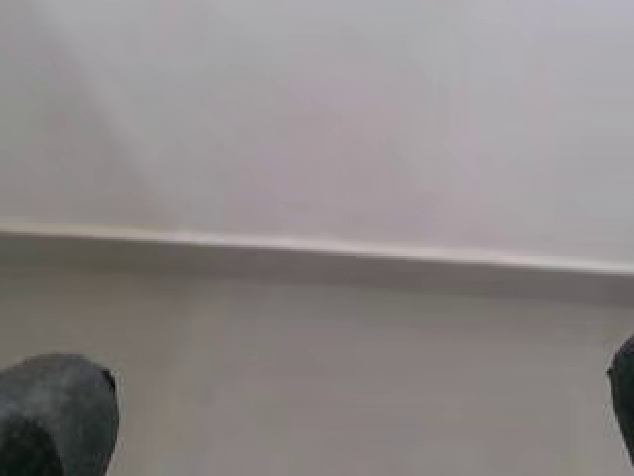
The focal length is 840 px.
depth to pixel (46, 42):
94 cm
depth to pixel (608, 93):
93 cm
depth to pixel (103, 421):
10 cm
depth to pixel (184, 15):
91 cm
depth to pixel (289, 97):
97 cm
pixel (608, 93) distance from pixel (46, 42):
62 cm
